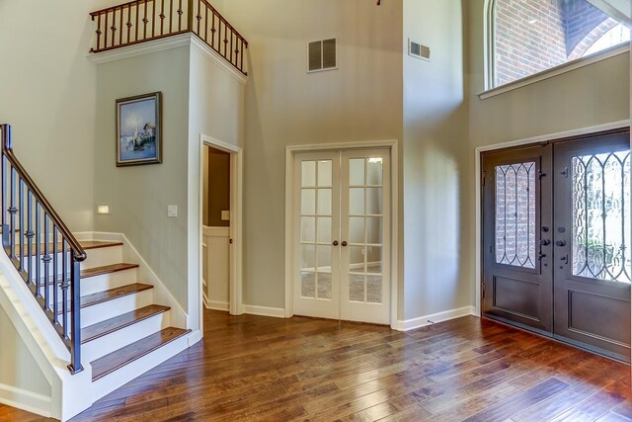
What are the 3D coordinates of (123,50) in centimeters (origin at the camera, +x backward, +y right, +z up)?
(-332, -197, 164)

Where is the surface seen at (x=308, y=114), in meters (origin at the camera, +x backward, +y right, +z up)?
(-3.77, -0.09, 1.13)

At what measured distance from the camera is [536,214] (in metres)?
3.36

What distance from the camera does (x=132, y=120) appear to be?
330cm

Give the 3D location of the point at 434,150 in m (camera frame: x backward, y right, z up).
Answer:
(-3.73, 1.37, 0.69)

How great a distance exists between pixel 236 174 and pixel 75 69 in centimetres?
197

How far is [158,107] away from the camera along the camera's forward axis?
10.4ft

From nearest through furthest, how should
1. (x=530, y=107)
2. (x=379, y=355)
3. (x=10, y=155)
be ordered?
(x=10, y=155) < (x=379, y=355) < (x=530, y=107)

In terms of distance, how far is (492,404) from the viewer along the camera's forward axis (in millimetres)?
2148

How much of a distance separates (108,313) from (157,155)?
1487 mm

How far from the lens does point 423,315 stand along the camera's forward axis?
11.9 ft

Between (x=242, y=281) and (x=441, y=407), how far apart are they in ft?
8.47

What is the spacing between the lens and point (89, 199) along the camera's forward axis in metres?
3.49

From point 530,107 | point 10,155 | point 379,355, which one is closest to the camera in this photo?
point 10,155

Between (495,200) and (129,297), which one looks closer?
(129,297)

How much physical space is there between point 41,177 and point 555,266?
5.25m

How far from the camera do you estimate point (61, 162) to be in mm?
3389

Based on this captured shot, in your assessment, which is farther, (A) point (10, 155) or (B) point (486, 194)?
(B) point (486, 194)

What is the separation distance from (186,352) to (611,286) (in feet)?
12.5

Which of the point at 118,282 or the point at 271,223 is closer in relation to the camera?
the point at 118,282

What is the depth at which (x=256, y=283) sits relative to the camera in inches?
155

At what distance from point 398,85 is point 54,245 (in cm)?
335

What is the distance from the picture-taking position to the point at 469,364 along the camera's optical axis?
271 cm
